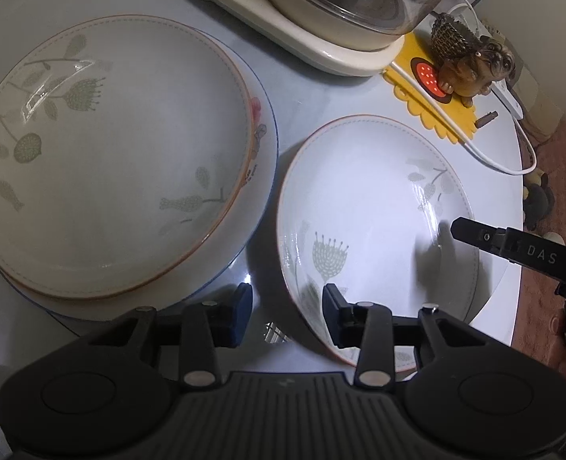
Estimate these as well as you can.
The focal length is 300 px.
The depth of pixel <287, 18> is 198 millimetres.
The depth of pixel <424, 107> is 282 millimetres.
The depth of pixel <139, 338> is 75 millimetres.
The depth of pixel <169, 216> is 150 millimetres.
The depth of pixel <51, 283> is 116 millimetres.
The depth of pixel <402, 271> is 227 millimetres.
